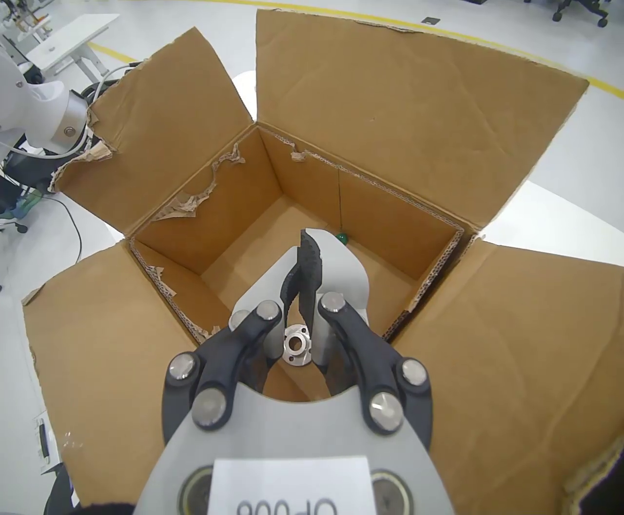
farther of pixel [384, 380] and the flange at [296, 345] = flange at [296, 345]
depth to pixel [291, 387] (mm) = 290
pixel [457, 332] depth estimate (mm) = 157
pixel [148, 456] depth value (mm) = 158
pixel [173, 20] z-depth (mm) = 2642
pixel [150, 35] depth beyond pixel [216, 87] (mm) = 2304
